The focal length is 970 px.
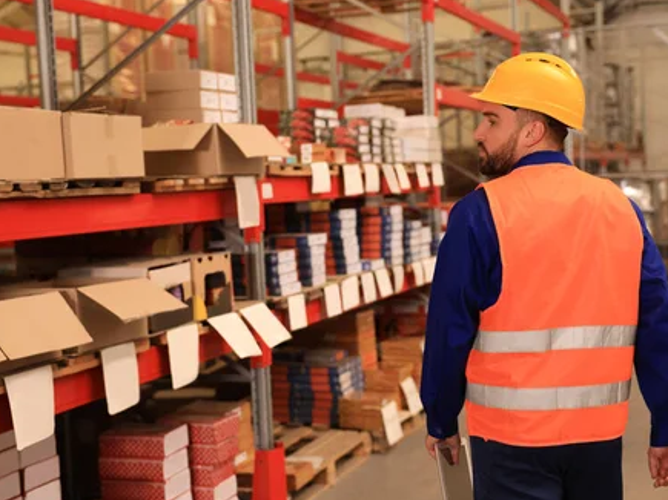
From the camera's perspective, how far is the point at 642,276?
2980 mm

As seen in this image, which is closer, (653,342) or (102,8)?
(653,342)

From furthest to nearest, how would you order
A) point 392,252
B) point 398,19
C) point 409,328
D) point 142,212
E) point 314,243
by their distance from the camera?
point 398,19, point 409,328, point 392,252, point 314,243, point 142,212

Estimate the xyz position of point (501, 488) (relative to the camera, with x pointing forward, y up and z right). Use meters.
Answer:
(2.84, -0.70, 0.49)

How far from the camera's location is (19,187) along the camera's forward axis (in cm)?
331

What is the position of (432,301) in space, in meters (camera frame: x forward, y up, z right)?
(2.88, -0.15, 0.29)

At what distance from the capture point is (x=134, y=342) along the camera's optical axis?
12.9ft

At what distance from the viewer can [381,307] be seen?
824cm

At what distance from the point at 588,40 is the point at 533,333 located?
49.4ft

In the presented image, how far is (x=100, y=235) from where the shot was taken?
4.98m

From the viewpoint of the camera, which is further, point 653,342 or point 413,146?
point 413,146

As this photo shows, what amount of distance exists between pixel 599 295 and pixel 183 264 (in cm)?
212

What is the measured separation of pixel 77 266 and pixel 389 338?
13.6 feet

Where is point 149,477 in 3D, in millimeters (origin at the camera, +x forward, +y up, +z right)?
(4459, -1046, -845)

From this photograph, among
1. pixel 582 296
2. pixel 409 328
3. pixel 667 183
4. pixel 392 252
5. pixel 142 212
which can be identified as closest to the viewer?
pixel 582 296

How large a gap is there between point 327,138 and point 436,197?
1.76m

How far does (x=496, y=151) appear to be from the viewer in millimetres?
3031

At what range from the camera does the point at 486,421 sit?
2882mm

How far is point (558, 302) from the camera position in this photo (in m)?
2.81

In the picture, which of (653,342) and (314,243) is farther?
(314,243)

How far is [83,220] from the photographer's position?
367 cm

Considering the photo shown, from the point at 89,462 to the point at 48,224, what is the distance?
239 centimetres

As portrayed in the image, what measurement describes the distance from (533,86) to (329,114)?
11.4 feet
